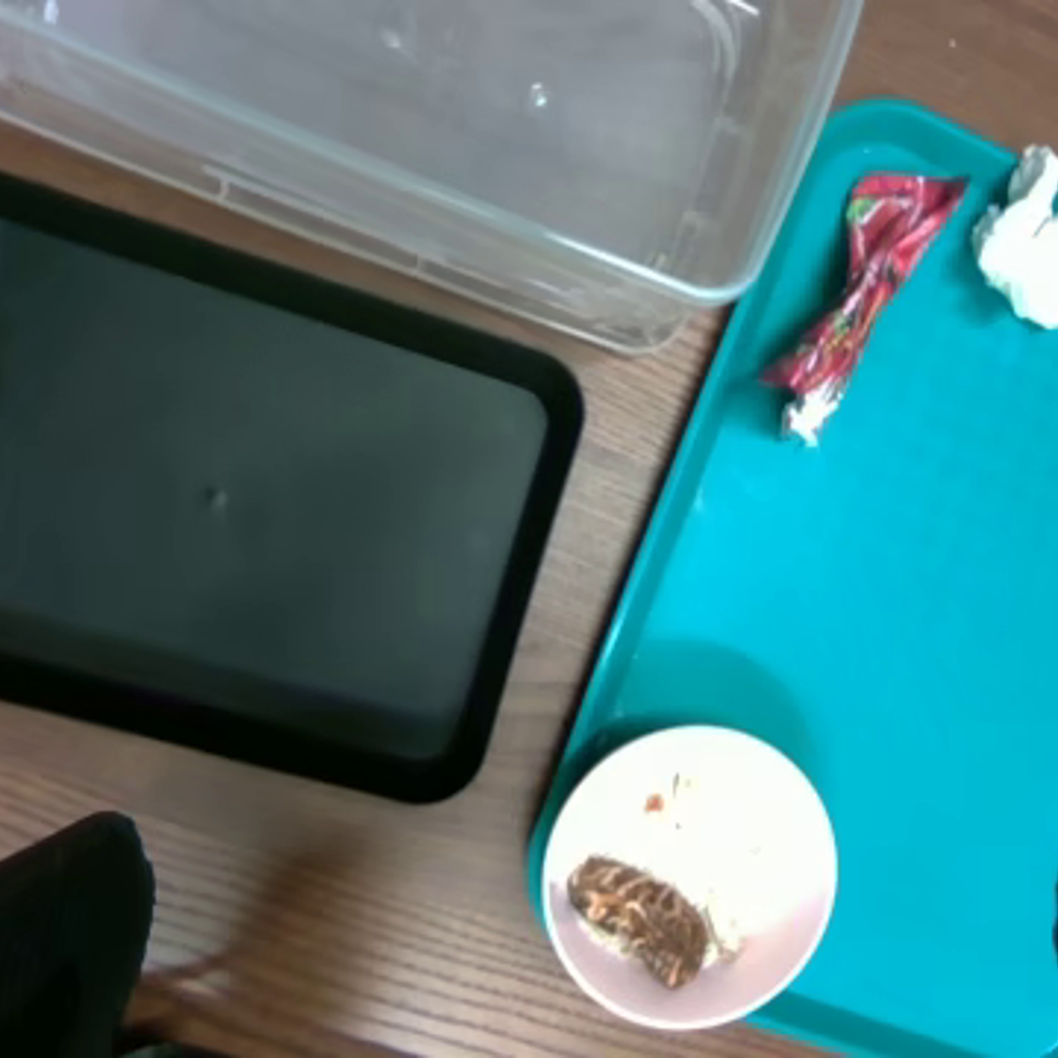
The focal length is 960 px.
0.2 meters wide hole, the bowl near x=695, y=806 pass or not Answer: yes
